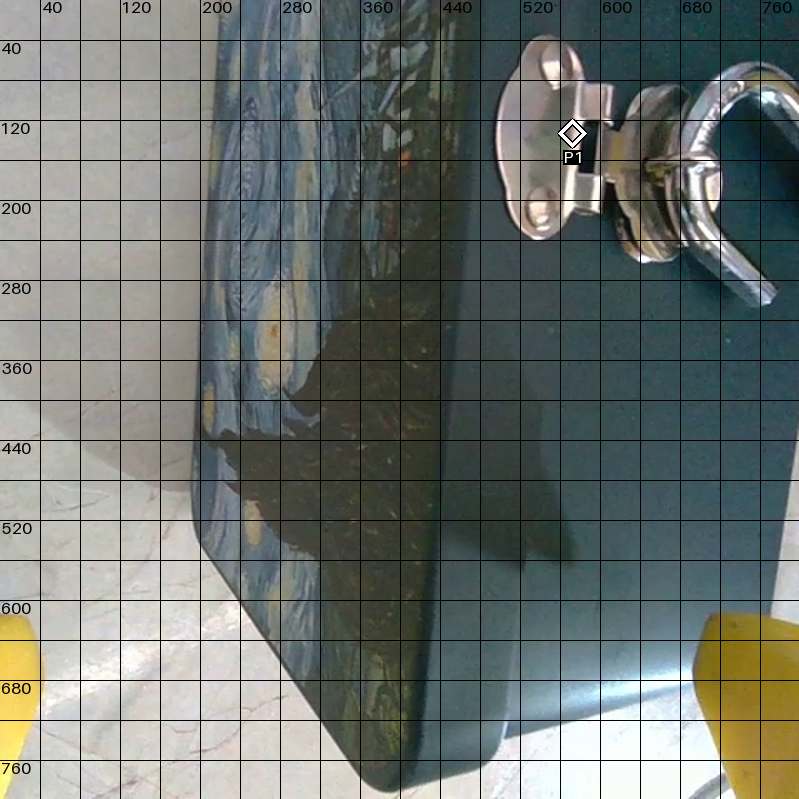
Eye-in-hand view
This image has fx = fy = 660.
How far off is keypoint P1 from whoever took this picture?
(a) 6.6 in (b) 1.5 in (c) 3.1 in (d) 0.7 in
c

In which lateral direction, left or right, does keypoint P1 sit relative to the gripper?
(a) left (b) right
b

